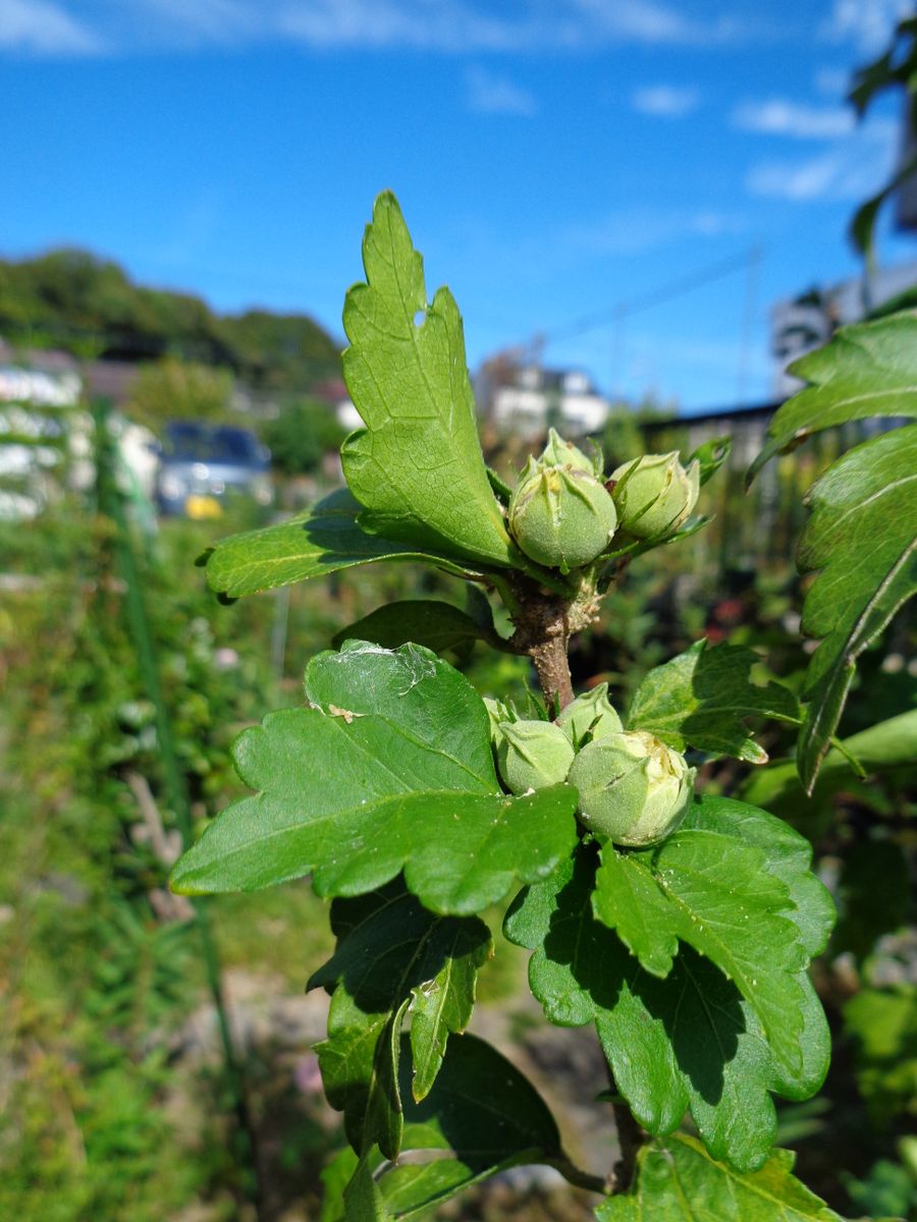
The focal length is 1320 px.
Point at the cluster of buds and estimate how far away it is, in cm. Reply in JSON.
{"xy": [597, 769], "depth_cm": 20.6}
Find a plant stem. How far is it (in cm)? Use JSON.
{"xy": [557, 691], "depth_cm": 23.6}
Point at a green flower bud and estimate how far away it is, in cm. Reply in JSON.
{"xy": [632, 787], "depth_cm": 20.2}
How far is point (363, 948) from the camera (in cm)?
22.7
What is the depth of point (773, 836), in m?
0.224
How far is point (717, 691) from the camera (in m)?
0.232
